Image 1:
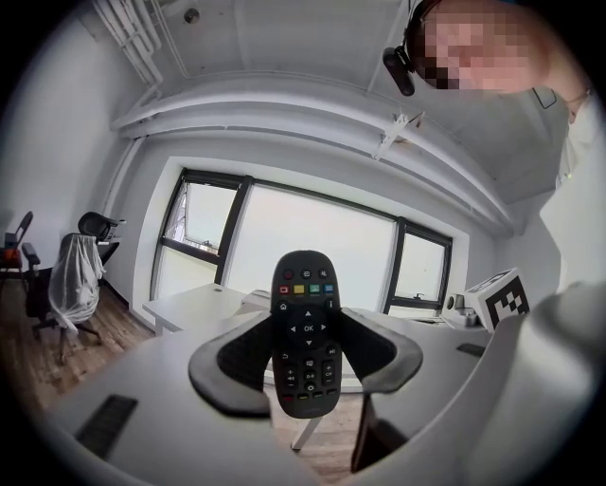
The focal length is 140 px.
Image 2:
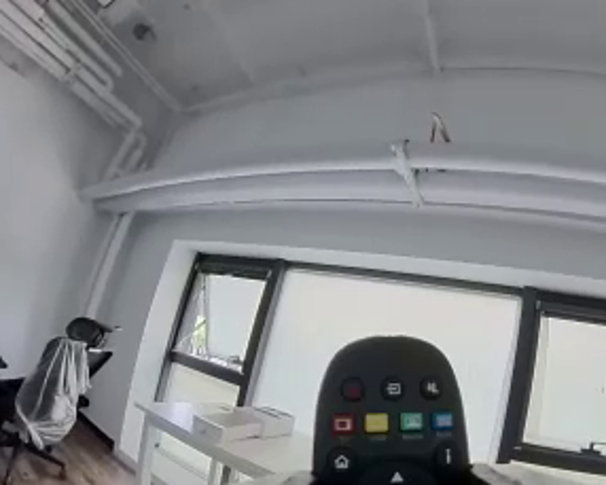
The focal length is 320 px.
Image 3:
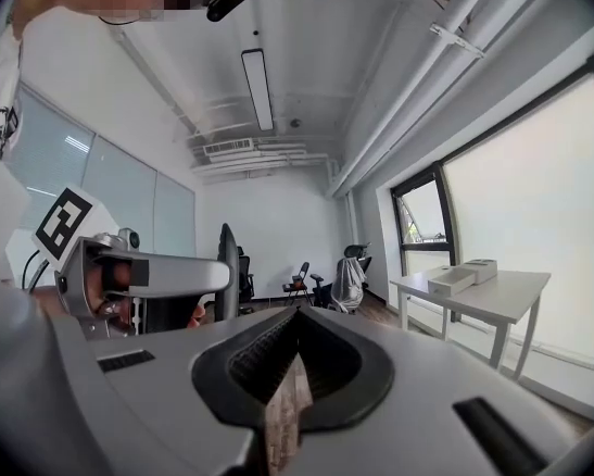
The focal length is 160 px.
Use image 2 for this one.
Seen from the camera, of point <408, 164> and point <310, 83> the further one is point <310, 83>.
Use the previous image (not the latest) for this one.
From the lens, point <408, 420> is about 9.0 cm away.
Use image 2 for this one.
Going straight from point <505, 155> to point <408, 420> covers 125.6 cm.
